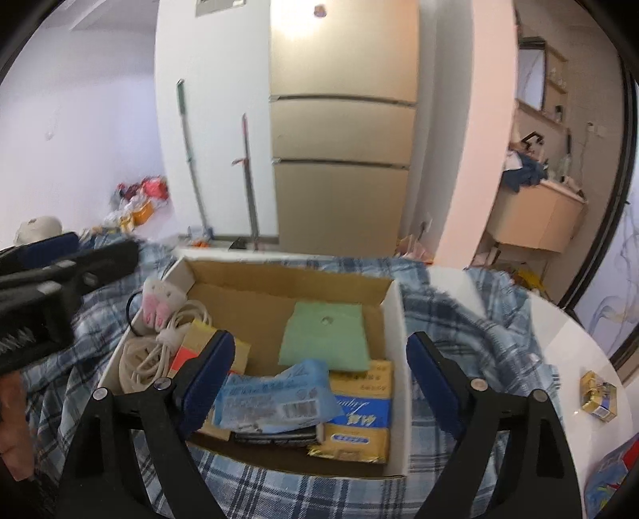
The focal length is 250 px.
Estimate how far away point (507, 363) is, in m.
0.150
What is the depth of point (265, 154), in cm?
131.2
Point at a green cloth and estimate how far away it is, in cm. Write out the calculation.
Location: (326, 333)
Opposite edges: (283, 333), (366, 339)
Span in the image = √((366 - 283)² + (339 - 333)²) = 83 px
Real span ≈ 7.1 cm
Distance = focal length × real span / span in the image = 250 × 7.1 / 83 = 21.4 cm
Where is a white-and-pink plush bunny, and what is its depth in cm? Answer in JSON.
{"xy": [159, 305], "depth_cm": 18.5}
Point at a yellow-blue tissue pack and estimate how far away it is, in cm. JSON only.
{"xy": [359, 415], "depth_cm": 15.3}
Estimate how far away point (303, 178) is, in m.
0.889
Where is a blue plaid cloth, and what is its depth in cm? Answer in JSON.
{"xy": [471, 319], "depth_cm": 19.8}
